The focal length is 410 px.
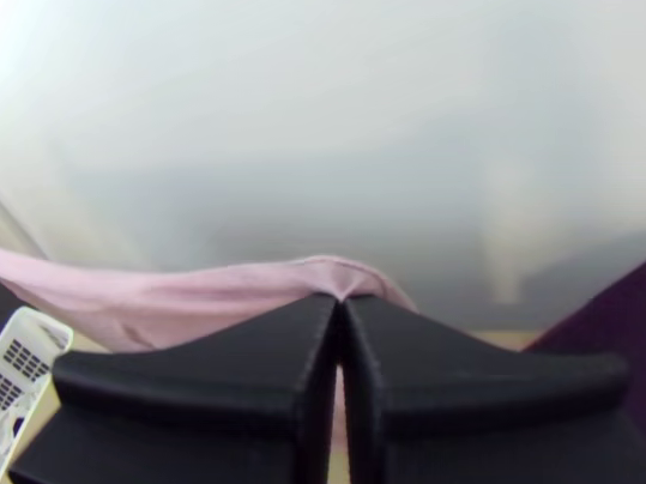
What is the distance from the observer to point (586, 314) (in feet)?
1.08

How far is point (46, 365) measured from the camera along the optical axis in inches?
41.51

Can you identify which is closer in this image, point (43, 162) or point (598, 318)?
point (598, 318)

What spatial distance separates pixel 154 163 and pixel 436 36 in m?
0.43

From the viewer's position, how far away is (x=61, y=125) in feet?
1.85

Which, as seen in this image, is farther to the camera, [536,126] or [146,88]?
[146,88]

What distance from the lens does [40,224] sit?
2.947 feet

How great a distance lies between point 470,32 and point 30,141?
0.77 m

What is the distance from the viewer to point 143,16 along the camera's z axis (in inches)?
14.82

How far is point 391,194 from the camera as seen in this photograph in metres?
0.47

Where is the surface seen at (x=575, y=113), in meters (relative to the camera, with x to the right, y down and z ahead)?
(0.242, -0.117, 0.326)

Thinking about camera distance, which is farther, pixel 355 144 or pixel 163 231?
pixel 163 231

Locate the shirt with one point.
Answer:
(162, 298)

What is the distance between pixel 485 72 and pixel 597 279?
0.34 m

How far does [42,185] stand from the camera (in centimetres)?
73.7

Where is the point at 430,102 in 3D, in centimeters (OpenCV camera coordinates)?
(10.4, -13.3, 37.0)

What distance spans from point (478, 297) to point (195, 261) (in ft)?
1.61

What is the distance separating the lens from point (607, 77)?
28.8 cm
